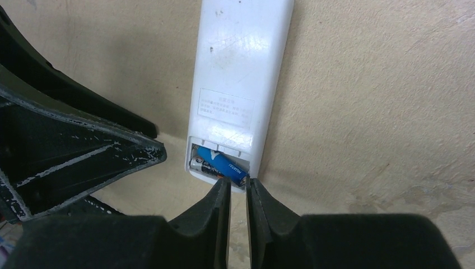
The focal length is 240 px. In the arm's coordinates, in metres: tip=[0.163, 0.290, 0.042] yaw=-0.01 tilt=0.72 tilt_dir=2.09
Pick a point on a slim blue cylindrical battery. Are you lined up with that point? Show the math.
Slim blue cylindrical battery: pixel (231, 171)
Where the gripper would land, going straight down: (248, 173)
Gap right in the picture ≈ -0.010 m
Gap up in the picture ≈ 0.002 m
Picture right, in the arm's axes = (cos(yaw), sin(yaw)) = (cos(-0.01), sin(-0.01)) = (1.000, -0.010)
Picture up, in the arm's axes = (-sin(yaw), cos(yaw)) = (0.010, 1.000)
Move = gap right × picture right + gap up × picture up = -0.010 × (1.000, -0.010) + 0.002 × (0.010, 1.000) = (-0.010, 0.002) m
Target = tip + move = (0.163, 0.290) + (-0.010, 0.002) = (0.153, 0.292) m
Distance to move = √((-0.010)² + 0.002²) = 0.010 m
Lined up (within 0.02 m)? 0.010 < 0.02, so yes
